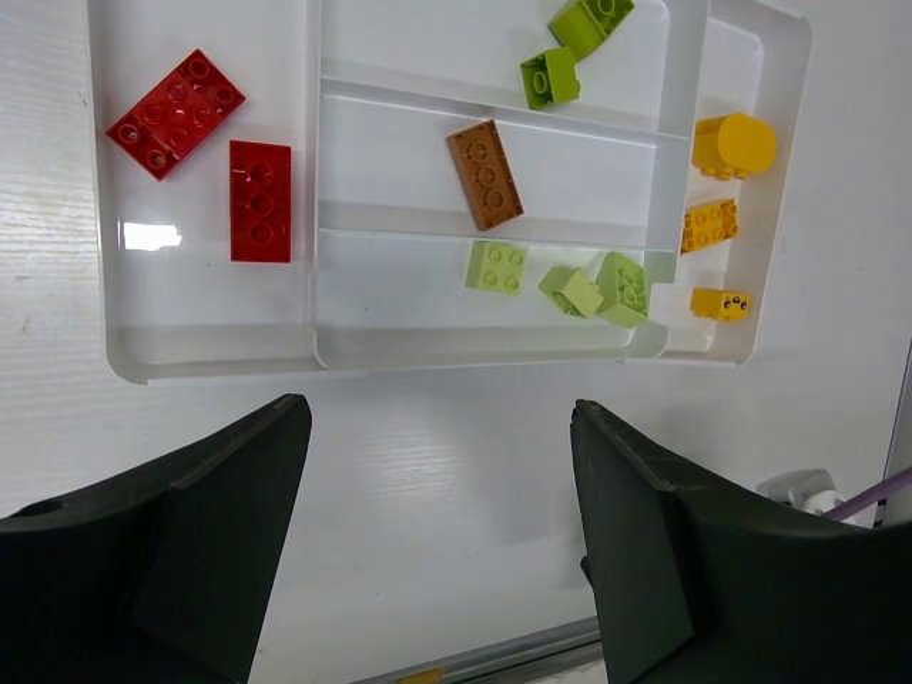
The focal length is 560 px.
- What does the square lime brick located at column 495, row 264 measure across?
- Something like 4 centimetres.
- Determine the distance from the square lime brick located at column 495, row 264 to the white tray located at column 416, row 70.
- roughly 13 centimetres
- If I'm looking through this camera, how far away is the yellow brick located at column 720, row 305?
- Approximately 45 centimetres.
